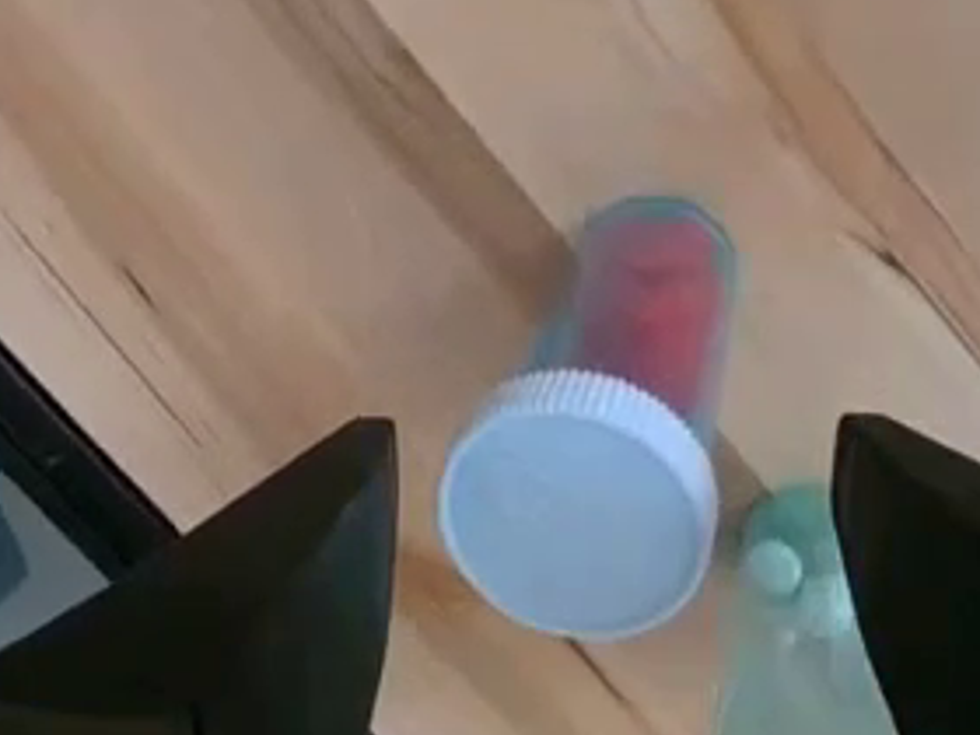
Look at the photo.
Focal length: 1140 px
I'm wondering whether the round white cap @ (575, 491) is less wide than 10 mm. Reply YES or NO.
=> NO
